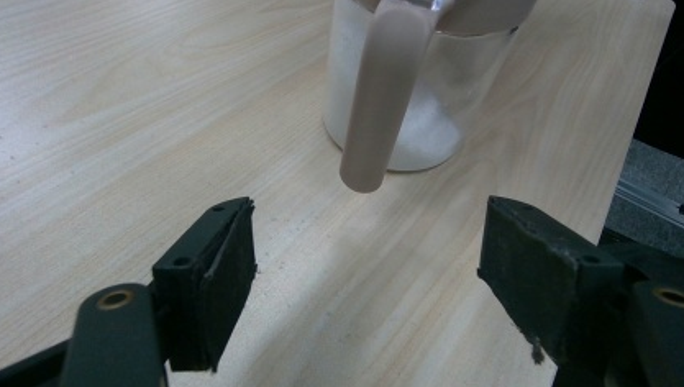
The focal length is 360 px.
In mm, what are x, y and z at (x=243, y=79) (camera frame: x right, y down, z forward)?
(-58, -68, 211)

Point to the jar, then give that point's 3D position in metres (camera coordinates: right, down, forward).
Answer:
(428, 120), at (0.038, -0.032, 0.156)

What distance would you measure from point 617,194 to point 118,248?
4.345 ft

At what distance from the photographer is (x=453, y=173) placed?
0.18 m

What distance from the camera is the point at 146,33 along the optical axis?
22.7cm

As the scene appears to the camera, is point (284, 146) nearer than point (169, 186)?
No

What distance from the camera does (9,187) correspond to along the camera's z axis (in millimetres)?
148

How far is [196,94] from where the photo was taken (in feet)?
0.65

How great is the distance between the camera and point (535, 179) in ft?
0.62

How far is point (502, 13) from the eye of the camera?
11.7 centimetres

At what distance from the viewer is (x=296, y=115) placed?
0.20 metres

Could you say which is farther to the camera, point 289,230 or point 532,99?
point 532,99

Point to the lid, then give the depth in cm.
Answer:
(487,13), 11.5 cm

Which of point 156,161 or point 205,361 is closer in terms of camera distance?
point 205,361

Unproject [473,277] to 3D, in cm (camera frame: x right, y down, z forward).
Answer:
(5.5, 3.6, 15.0)

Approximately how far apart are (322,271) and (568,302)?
9.3cm

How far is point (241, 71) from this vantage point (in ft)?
0.71

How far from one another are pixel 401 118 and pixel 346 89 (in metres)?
0.05

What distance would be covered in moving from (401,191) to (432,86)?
53mm
